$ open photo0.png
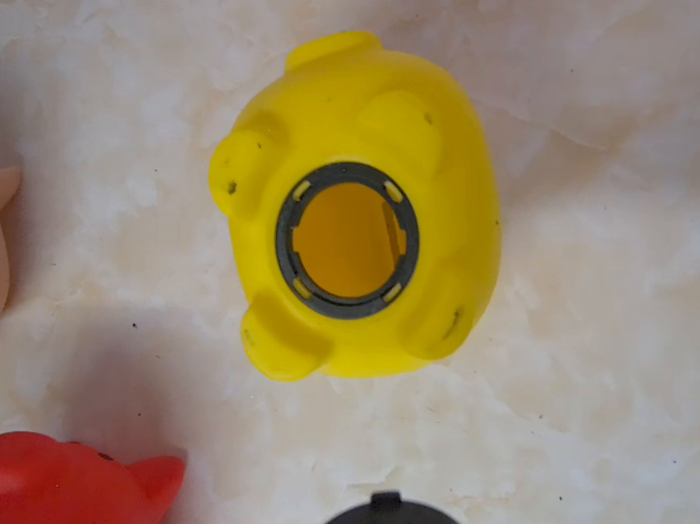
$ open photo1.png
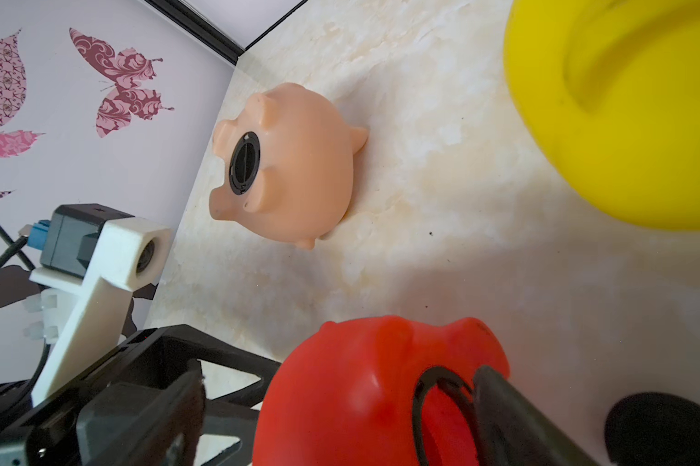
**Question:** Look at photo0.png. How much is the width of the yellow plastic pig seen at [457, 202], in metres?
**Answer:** about 0.088 m

